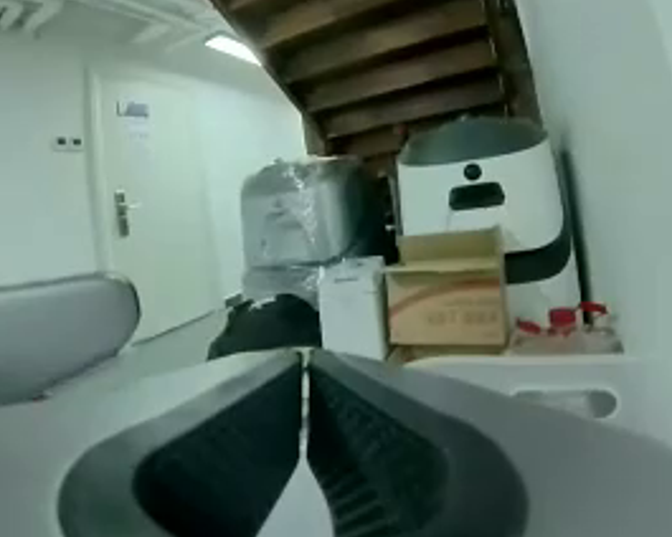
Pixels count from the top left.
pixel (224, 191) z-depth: 3.47m
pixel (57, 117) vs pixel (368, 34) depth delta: 0.28m
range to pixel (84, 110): 2.18m
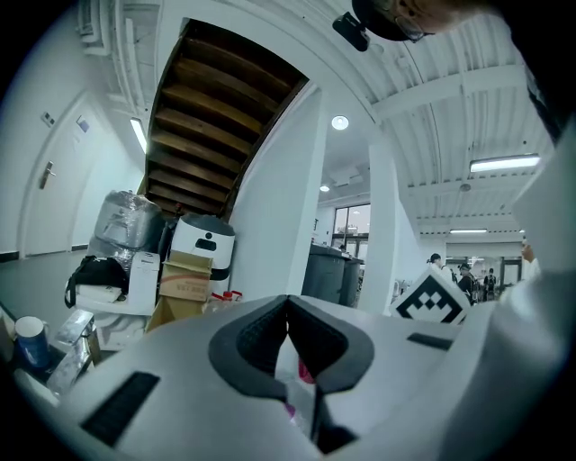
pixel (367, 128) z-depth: 1.13m
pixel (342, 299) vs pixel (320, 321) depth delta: 1.23m
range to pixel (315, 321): 0.07m
